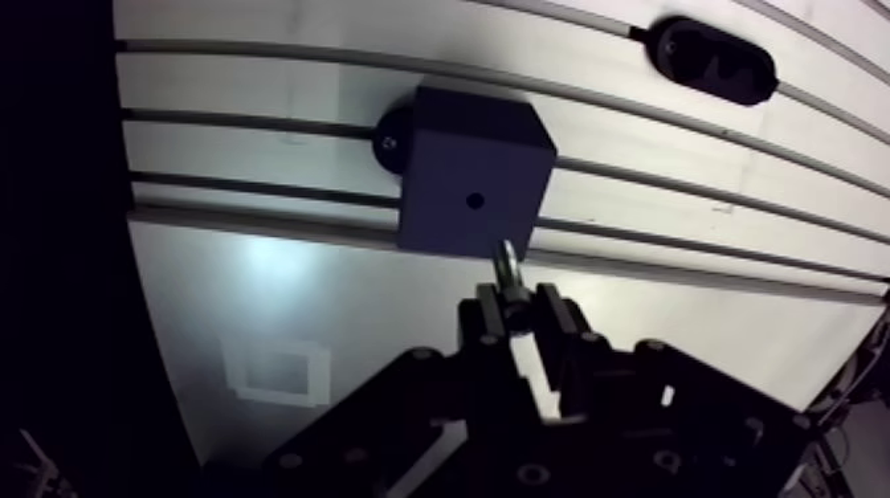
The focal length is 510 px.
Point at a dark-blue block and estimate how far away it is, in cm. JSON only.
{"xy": [470, 160], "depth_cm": 25.7}
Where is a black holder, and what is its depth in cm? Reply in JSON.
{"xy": [709, 60], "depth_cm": 25.3}
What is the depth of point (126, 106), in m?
0.297
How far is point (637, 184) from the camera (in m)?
0.345
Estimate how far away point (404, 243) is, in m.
0.285
